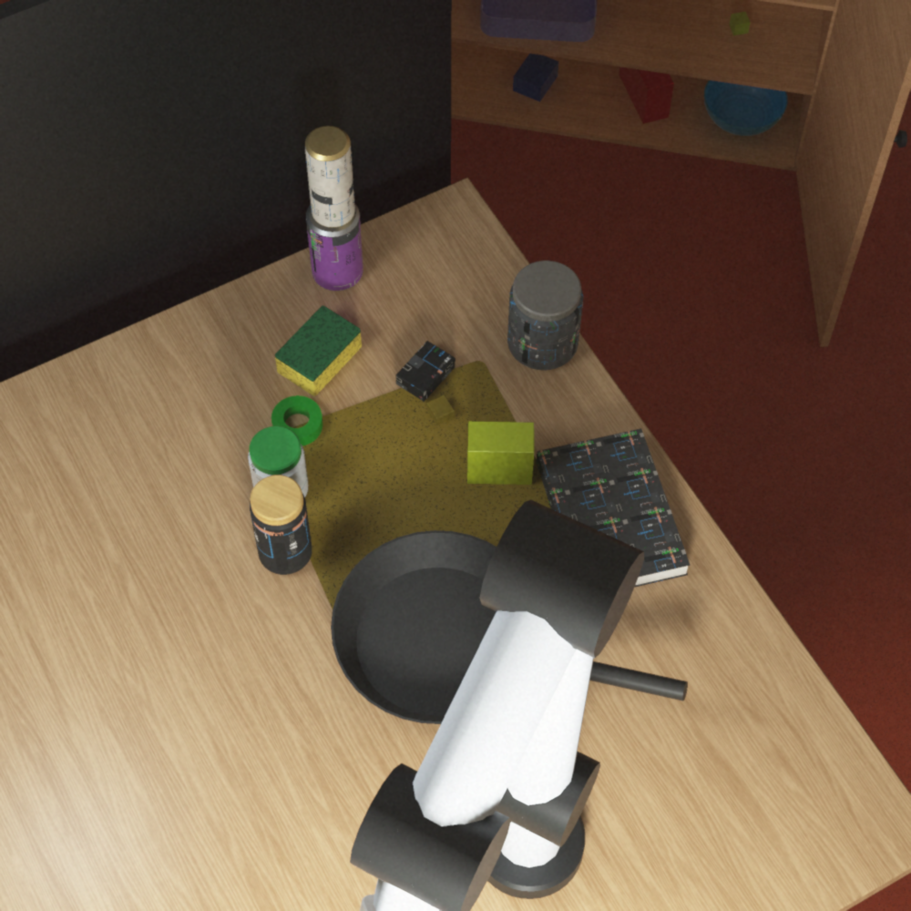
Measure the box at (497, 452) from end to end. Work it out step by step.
Actual size ≈ 7.6 cm
Endpoints: (468, 452), (533, 453)
Size in pixels = √((533 - 468)² + (453 - 452)²) = 65 px
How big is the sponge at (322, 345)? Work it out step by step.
Actual size ≈ 10.3 cm
Endpoints: (290, 380), (346, 320)
Size in pixels = √((346 - 290)² + (380 - 320)²) = 82 px
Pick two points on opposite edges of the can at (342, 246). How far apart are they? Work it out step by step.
Actual size ≈ 6.4 cm
Endpoints: (310, 249), (361, 245)
Size in pixels = √((361 - 310)² + (249 - 245)²) = 51 px
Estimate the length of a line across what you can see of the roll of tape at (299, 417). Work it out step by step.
Actual size ≈ 6.6 cm
Endpoints: (278, 403), (321, 432)
Size in pixels = √((321 - 278)² + (432 - 403)²) = 52 px
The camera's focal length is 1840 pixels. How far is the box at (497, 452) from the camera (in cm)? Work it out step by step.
Depth = focal length × actual size / size in pixels = 1840 × 7.6 / 65 = 215.1 cm
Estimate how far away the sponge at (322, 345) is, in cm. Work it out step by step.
Depth = focal length × actual size / size in pixels = 1840 × 10.3 / 82 = 231.1 cm
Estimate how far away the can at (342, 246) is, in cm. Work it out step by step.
Depth = focal length × actual size / size in pixels = 1840 × 6.4 / 51 = 230.9 cm
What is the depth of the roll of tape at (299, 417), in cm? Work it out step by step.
Depth = focal length × actual size / size in pixels = 1840 × 6.6 / 52 = 233.5 cm
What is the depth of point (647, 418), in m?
3.179
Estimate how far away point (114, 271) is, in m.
2.331
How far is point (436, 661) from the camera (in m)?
2.086
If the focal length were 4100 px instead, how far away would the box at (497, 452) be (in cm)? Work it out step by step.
Depth = focal length × actual size / size in pixels = 4100 × 7.6 / 65 = 479.4 cm
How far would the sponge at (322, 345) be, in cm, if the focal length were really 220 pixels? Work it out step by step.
Depth = focal length × actual size / size in pixels = 220 × 10.3 / 82 = 27.6 cm
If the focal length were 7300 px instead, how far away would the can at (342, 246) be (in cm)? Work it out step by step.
Depth = focal length × actual size / size in pixels = 7300 × 6.4 / 51 = 916.1 cm
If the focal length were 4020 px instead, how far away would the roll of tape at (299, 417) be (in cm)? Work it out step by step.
Depth = focal length × actual size / size in pixels = 4020 × 6.6 / 52 = 510.2 cm
